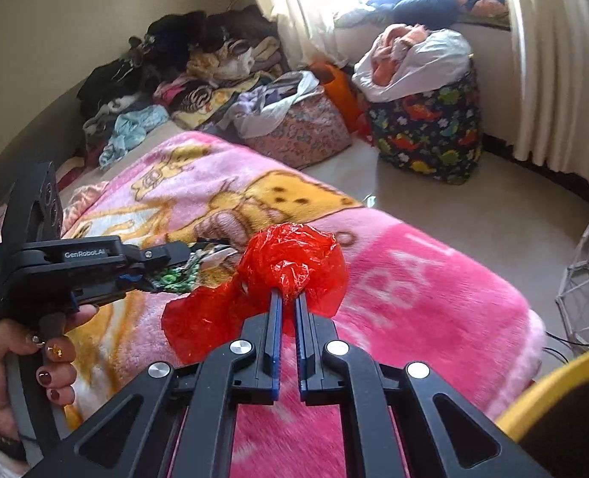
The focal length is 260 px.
the spot at (155, 175)–the dinosaur-print bag near (430, 134) distance: 36 inches
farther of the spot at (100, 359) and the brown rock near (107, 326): not visible
